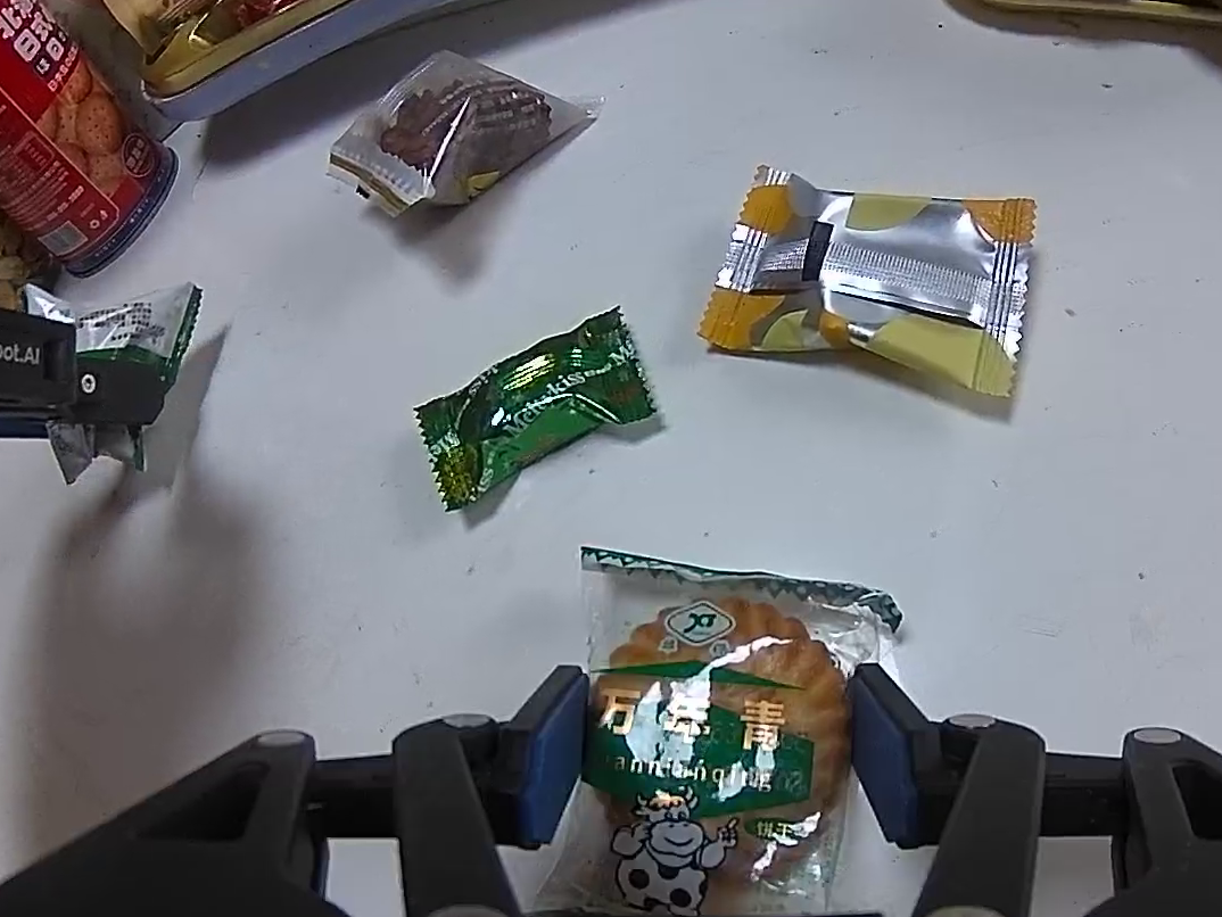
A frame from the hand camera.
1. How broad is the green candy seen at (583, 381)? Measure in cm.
2.5
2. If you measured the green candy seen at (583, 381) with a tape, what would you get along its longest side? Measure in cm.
5.9
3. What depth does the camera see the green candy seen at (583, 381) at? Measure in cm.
20.1
